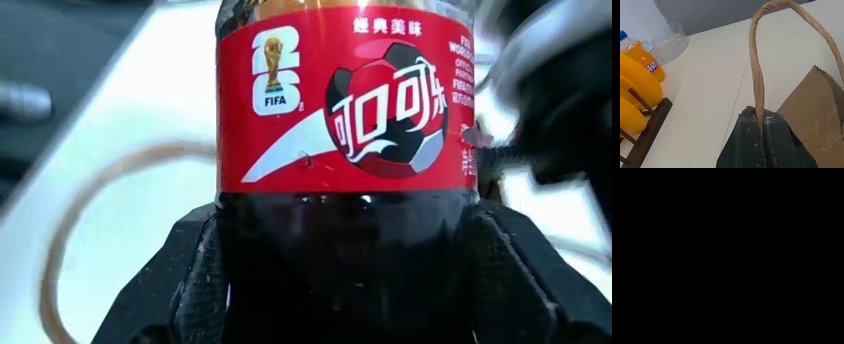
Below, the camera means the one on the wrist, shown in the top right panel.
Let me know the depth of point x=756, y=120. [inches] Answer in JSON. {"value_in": 3.1}
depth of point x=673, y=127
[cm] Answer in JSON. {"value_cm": 40.5}
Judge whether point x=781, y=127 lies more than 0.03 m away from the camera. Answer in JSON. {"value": true}
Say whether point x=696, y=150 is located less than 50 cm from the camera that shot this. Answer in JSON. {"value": true}
